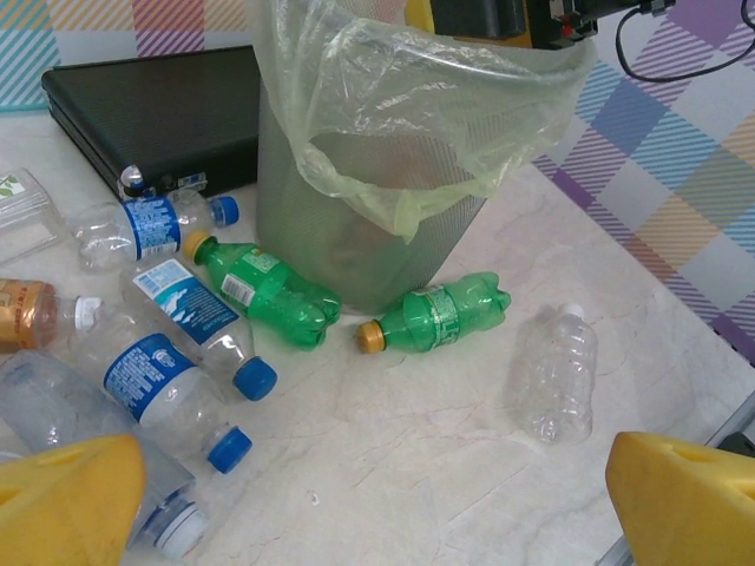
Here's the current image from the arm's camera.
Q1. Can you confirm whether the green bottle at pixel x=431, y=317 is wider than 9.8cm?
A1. no

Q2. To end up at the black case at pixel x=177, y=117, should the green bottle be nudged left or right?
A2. left

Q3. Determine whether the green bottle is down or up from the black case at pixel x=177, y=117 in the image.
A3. down

